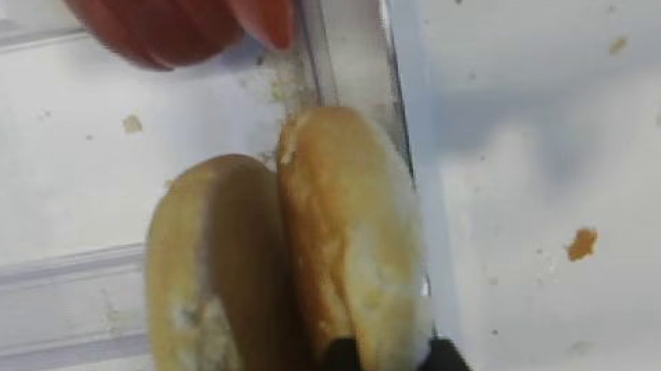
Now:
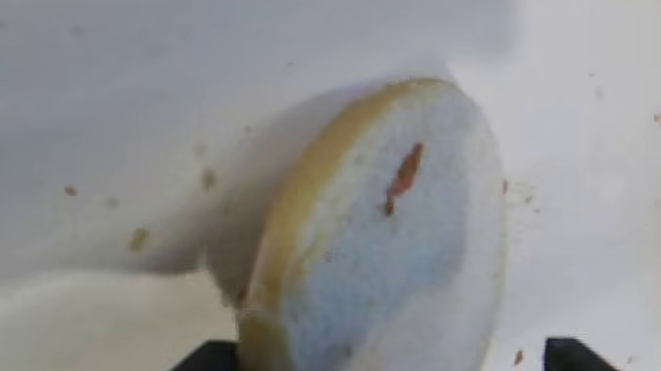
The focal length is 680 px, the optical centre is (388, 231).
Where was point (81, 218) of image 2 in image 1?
[584, 21]
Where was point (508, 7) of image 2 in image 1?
out of view
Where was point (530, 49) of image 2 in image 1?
out of view
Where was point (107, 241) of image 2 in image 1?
[594, 44]
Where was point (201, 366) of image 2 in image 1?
on the gripper
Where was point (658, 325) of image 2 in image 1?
out of view
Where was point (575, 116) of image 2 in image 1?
out of view
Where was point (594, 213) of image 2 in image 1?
out of view
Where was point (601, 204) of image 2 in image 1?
out of view
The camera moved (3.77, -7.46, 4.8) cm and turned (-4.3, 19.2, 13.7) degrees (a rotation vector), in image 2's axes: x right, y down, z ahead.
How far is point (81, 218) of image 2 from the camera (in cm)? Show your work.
In image 1: (584, 21)
Lens distortion: small
Without the rotation = (584, 21) rotated by (4.3, -19.2, -13.7) degrees = (294, -44)
Disparity in y = -44 - 218 = -262 px
Pixels from centre = -44 - 231 = -275 px
Depth = (focal length * move down - pixels from centre * move ahead) / disparity = (680 * (-7.46) - (-275) * 4.8) / (-262) = (-5072.8 - (-1320)) / (-262) = -3752.8 / (-262) = 14.3 cm
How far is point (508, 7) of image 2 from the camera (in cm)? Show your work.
In image 1: out of view, so can't triangulate
Depth by eye ≈ 16.5 cm
